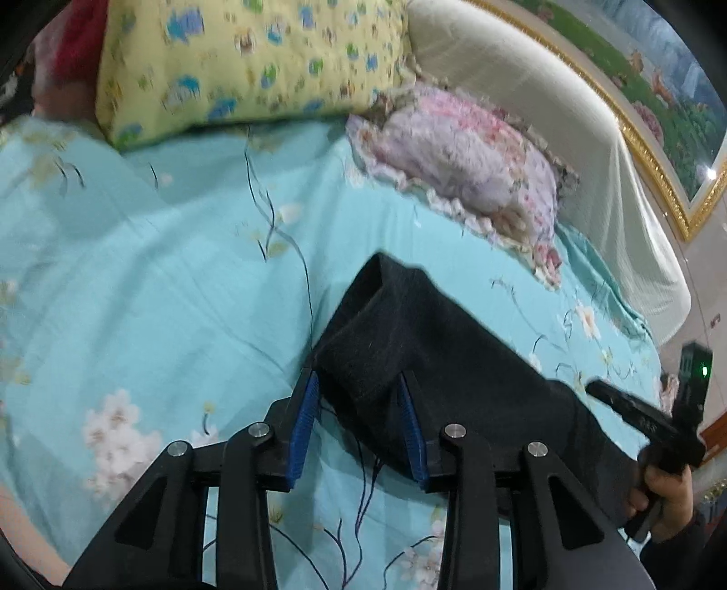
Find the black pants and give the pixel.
<455, 345>
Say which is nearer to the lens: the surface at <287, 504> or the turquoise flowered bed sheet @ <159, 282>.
surface at <287, 504>
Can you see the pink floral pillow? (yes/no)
yes
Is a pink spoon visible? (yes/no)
no
